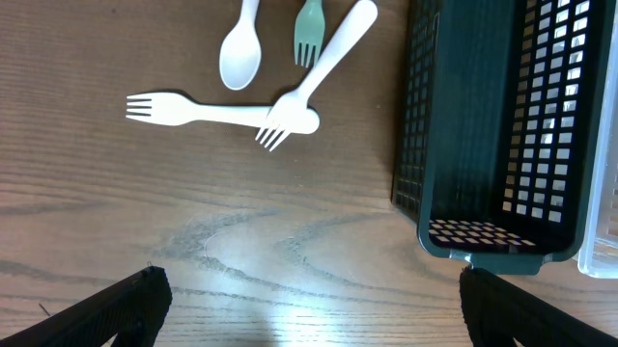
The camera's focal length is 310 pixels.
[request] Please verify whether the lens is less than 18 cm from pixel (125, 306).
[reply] yes
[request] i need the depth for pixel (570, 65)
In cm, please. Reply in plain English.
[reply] The range from the camera to pixel (570, 65) is 23.8 cm.
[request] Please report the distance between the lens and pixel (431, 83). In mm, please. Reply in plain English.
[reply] The camera is separated from pixel (431, 83) by 215 mm.
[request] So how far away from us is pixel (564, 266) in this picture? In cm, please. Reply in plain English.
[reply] The distance from the camera to pixel (564, 266) is 32.8 cm.
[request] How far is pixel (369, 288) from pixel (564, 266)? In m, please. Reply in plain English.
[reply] Pixel (564, 266) lies at a distance from pixel (369, 288) of about 0.214 m.
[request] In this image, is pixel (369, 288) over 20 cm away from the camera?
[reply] yes
